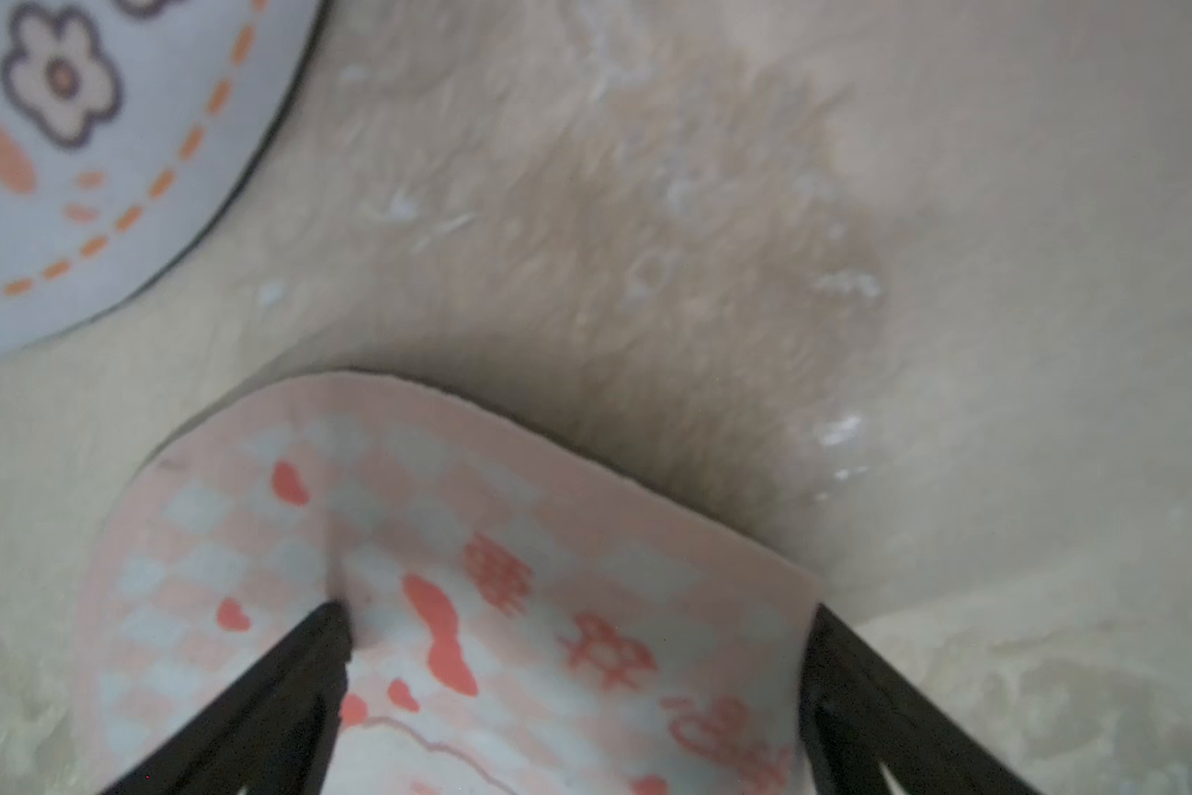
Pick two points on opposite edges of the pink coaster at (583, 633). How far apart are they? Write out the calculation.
True size ≈ 13.8 cm
Edge pixels: (86, 572), (817, 604)
Size in the image = sqrt((817 - 86)^2 + (604 - 572)^2) = 732 px
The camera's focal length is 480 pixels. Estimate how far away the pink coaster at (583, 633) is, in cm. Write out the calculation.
Depth = focal length * true size / size in the image = 480 * 13.8 / 732 = 9.0 cm
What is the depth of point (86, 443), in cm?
8.6
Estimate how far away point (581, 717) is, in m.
0.087
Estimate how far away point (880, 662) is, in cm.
7.6
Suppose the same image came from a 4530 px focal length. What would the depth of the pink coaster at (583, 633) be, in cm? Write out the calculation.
Depth = focal length * true size / size in the image = 4530 * 13.8 / 732 = 85.4 cm
